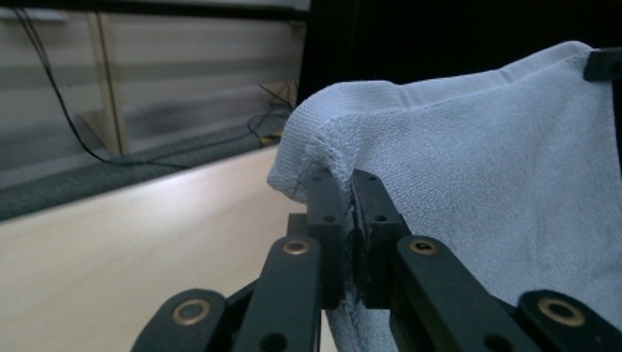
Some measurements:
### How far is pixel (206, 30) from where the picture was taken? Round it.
Approx. 145 cm

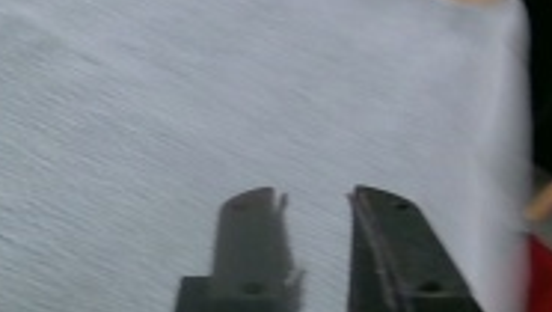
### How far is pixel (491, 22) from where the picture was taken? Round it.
Approx. 47 cm

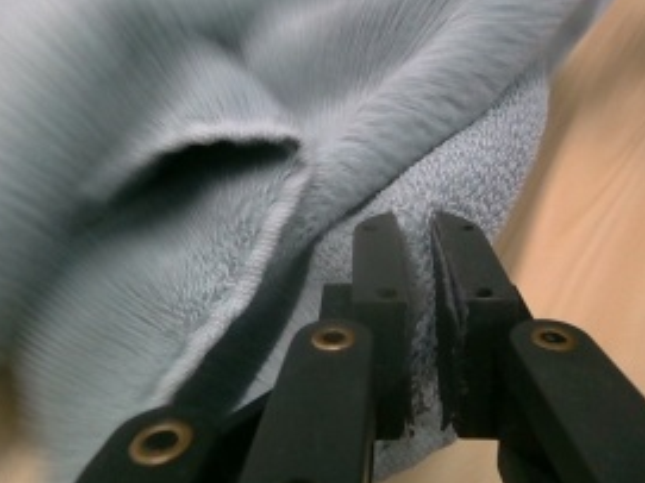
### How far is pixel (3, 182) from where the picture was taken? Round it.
Approx. 12 cm

